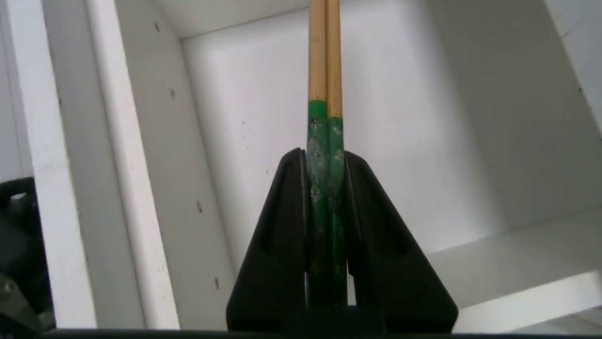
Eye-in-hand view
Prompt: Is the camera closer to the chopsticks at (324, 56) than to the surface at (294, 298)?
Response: No

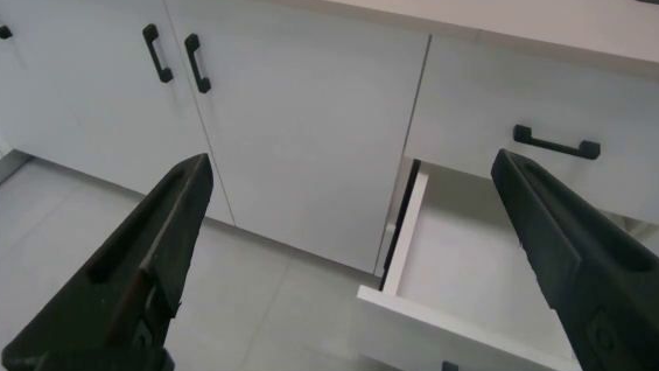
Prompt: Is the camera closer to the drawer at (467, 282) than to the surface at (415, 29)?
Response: No

